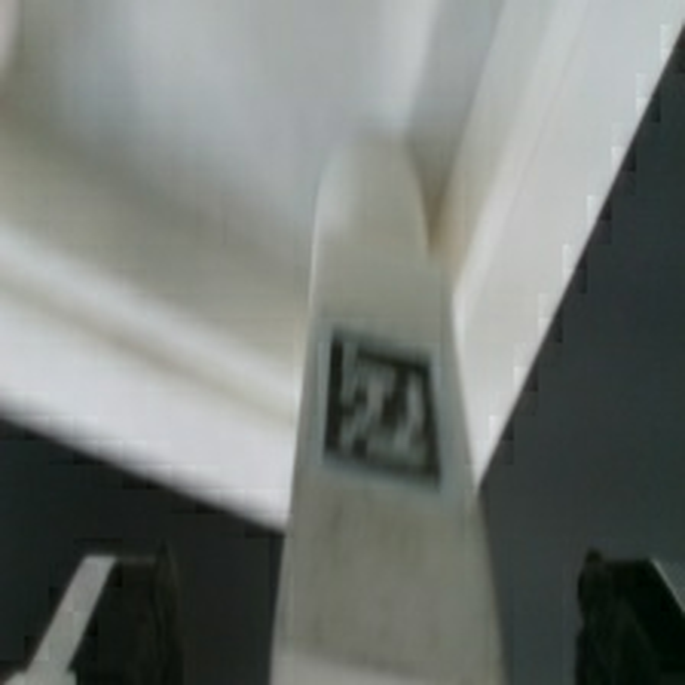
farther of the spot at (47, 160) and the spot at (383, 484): The spot at (47, 160).
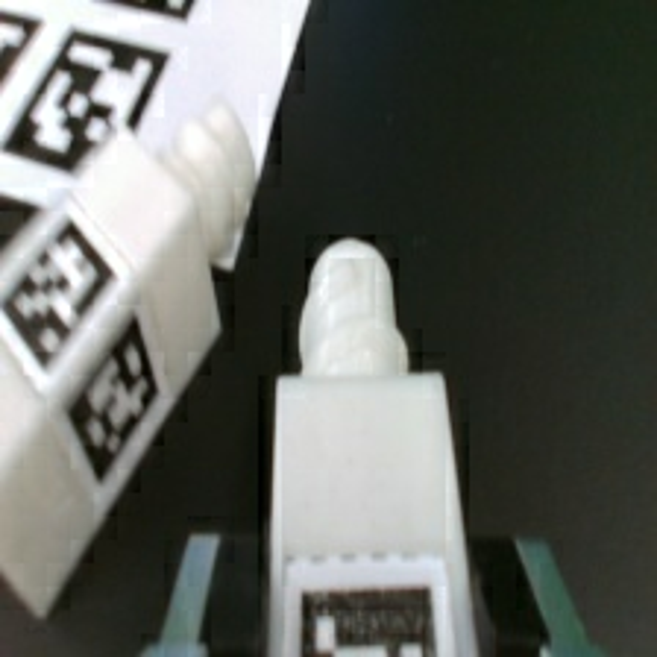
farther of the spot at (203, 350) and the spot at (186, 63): The spot at (186, 63).
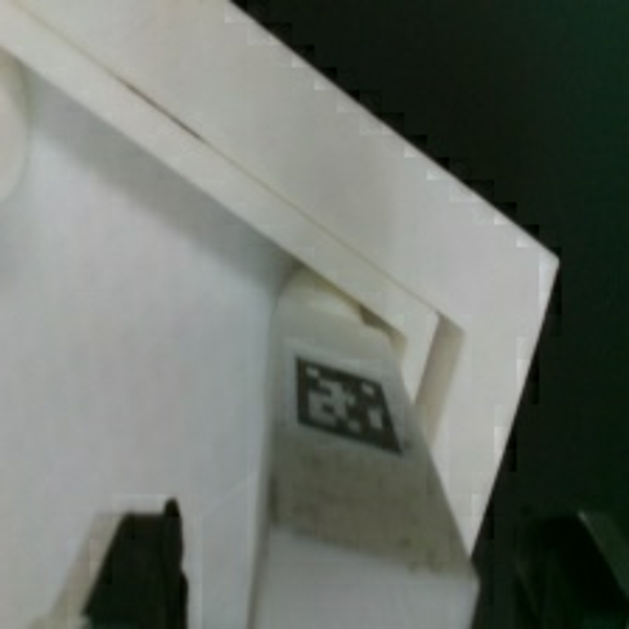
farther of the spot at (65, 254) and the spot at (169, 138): The spot at (65, 254).
